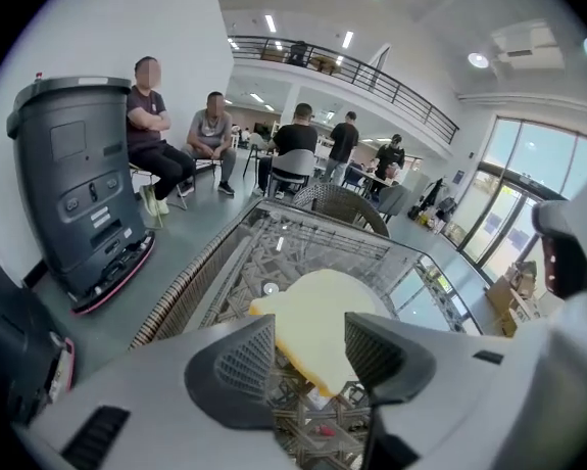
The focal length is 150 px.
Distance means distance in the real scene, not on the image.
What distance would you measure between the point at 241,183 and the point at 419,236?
396.2 centimetres

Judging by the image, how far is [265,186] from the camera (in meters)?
2.004

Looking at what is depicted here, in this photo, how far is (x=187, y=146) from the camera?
1406 mm

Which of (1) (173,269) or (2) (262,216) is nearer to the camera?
(2) (262,216)

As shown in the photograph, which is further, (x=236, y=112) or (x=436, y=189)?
(x=236, y=112)

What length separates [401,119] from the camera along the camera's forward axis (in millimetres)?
3175

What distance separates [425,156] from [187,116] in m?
7.011

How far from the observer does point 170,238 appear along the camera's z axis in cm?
105.9

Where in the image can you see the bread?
(319, 322)

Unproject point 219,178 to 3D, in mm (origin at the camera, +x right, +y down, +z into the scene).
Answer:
(-1229, -945, 2388)

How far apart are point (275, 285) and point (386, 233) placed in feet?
2.431

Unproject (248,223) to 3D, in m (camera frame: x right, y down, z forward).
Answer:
(-0.095, -0.025, 0.321)

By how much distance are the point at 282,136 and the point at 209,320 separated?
1603mm

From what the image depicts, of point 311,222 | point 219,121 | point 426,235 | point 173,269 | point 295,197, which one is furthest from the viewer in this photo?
point 426,235

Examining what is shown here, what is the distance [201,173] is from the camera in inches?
94.50

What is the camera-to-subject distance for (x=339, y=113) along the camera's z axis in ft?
14.523

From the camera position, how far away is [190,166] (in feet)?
3.478

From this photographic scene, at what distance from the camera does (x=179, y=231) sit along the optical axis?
114.6cm
